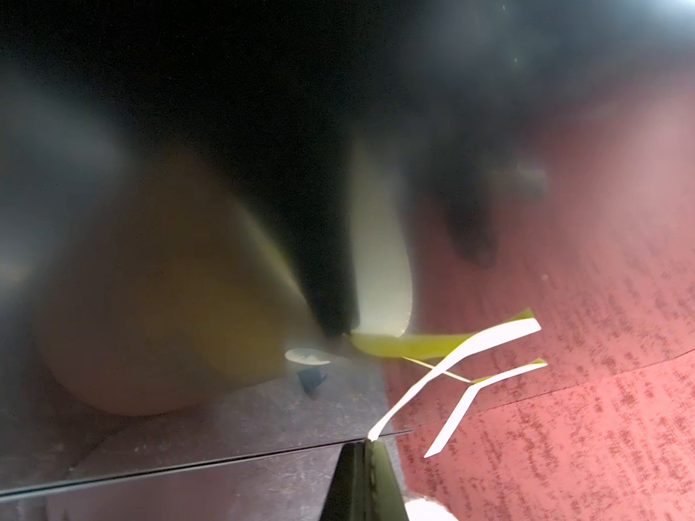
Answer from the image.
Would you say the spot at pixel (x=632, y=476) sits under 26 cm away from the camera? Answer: No.
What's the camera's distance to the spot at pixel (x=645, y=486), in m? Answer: I'd say 0.549 m.
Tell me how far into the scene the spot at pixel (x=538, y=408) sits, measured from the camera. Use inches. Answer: Approximately 26.5 in.
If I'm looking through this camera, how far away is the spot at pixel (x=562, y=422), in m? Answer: 0.643 m, roughly.
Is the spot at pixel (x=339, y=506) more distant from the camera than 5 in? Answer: No.
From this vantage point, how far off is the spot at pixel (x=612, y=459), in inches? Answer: 23.0 in.
